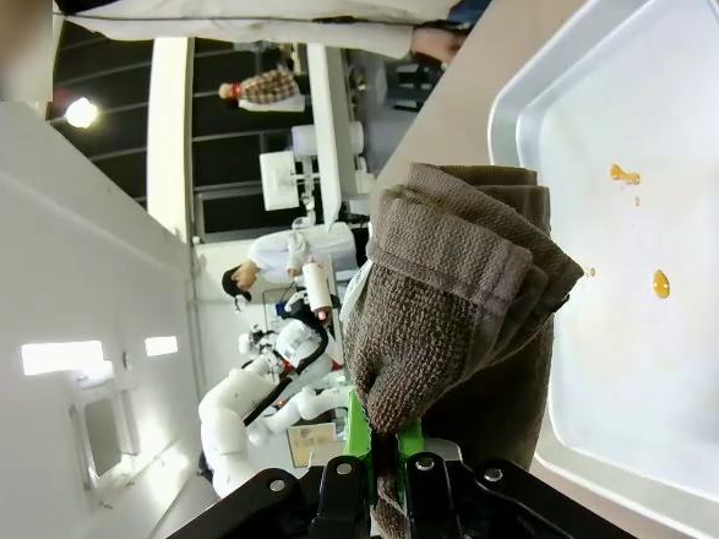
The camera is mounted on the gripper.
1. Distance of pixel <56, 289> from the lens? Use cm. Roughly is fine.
I'd estimate 246 centimetres.
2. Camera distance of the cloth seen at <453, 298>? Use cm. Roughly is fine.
Its depth is about 11 centimetres.
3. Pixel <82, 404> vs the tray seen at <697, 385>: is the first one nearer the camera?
No.
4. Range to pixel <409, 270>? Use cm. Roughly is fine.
Its depth is about 11 centimetres.
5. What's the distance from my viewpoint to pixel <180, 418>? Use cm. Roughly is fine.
454 centimetres or so.
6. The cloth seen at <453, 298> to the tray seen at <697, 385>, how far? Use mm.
That's roughly 228 millimetres.
